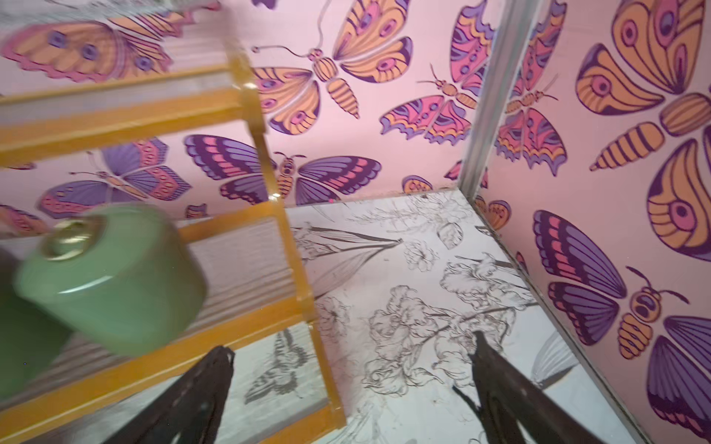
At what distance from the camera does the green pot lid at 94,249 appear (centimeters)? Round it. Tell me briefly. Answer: 14 cm.
